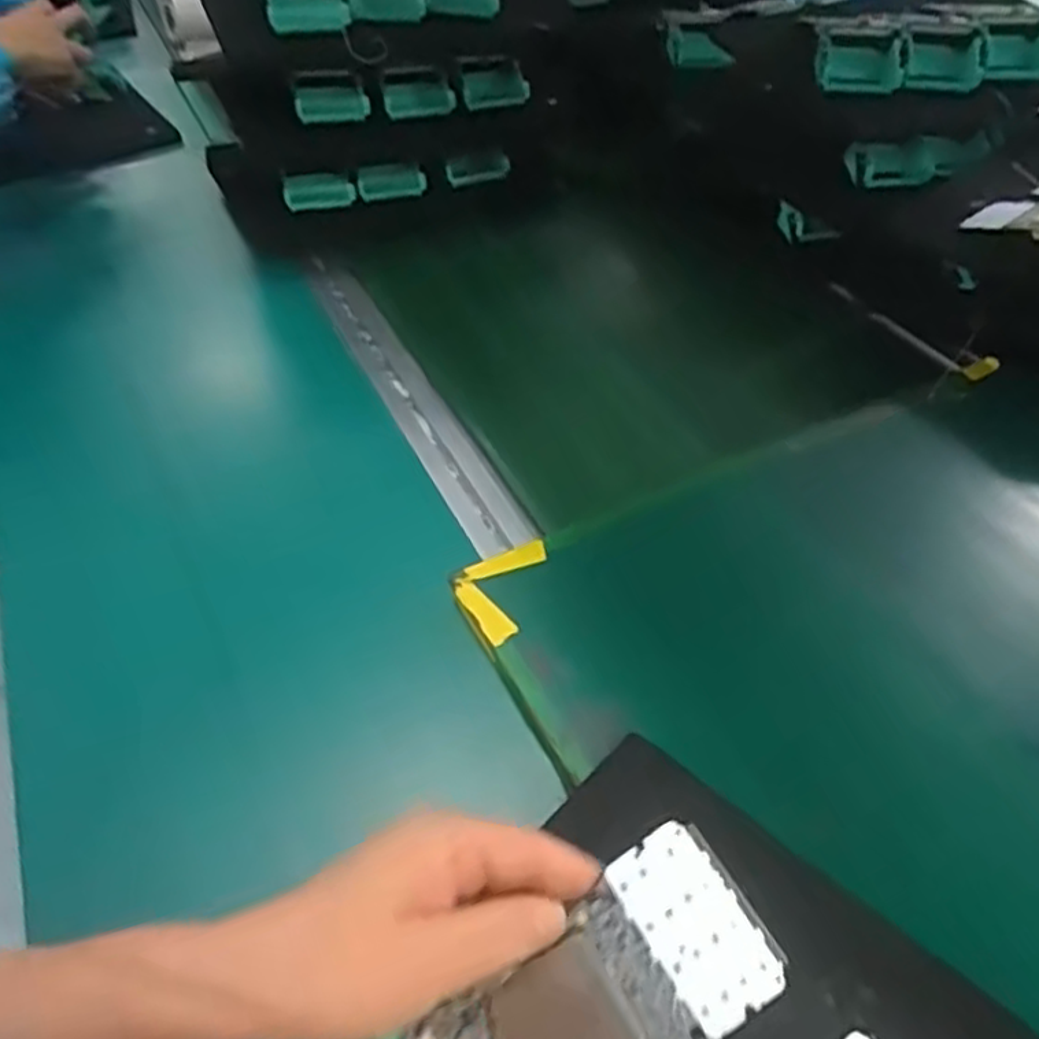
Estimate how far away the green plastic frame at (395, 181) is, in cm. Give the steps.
Edges: (356, 187), (426, 177)
Actual size ≈ 7.3 cm
Size in pixels = √((426 − 356)² + (187 − 177)²) = 71 px
Focal length ≈ 870 px
Depth = focal length × actual size / size in pixels = 870 × 7.3 / 71 = 89.5 cm
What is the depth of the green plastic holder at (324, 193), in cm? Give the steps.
Edges: (282, 195), (356, 188)
Actual size ≈ 7.5 cm
Size in pixels = √((356 − 282)² + (195 − 188)²) = 74 px
Depth = focal length × actual size / size in pixels = 870 × 7.5 / 74 = 88.2 cm
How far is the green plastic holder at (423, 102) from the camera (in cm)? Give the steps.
Edges: (382, 100), (456, 96)
Actual size ≈ 7.3 cm
Size in pixels = √((456 − 382)² + (100 − 96)²) = 74 px
Depth = focal length × actual size / size in pixels = 870 × 7.3 / 74 = 85.8 cm
